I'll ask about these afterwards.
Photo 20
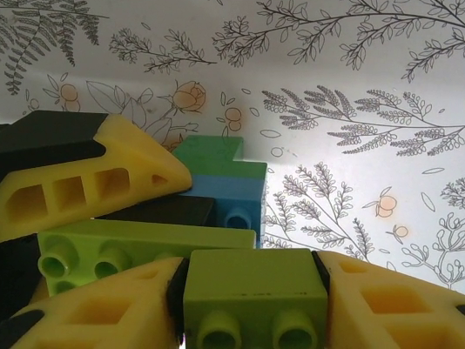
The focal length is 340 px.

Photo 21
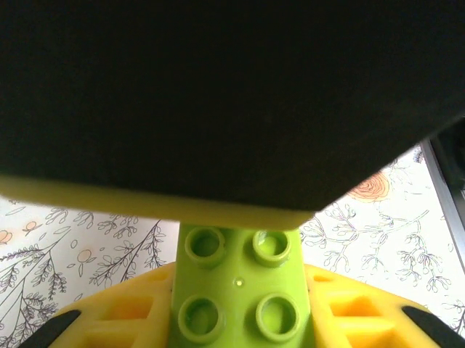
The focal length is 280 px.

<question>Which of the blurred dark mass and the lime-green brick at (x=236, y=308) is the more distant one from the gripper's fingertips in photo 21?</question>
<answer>The blurred dark mass</answer>
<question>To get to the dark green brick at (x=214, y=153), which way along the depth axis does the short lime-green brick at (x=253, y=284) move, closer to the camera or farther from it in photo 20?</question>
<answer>Farther</answer>
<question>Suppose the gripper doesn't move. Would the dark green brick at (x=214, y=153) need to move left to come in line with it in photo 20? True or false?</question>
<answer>False</answer>
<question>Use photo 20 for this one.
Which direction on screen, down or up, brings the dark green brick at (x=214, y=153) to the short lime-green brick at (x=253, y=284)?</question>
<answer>Down</answer>
